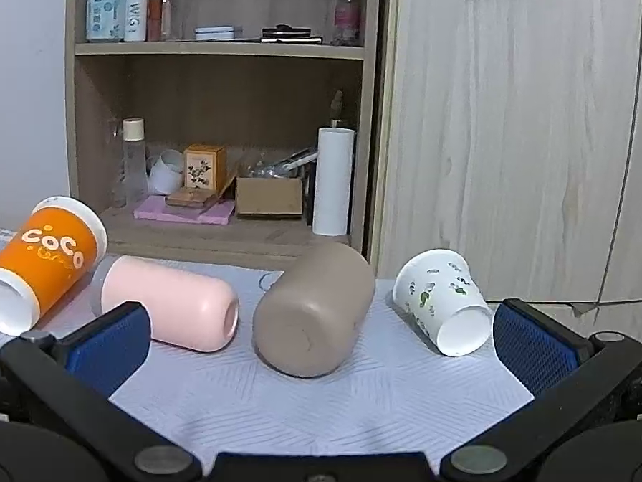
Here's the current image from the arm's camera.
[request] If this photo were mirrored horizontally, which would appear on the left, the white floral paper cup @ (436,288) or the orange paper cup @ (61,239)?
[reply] the white floral paper cup
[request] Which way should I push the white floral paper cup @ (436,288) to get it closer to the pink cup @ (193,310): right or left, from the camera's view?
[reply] left
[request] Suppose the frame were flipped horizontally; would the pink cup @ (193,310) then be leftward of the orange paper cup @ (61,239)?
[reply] yes
